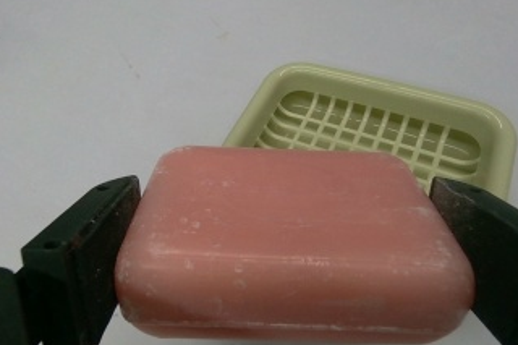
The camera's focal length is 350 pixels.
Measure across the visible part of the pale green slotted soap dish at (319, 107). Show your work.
True size ≈ 12.2 cm
Opposite edges: (251, 100), (512, 159)
Size in the image = √((512 - 251)² + (159 - 100)²) = 268 px
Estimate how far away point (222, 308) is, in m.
0.070
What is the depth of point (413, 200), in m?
0.086
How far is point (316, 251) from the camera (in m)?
0.072
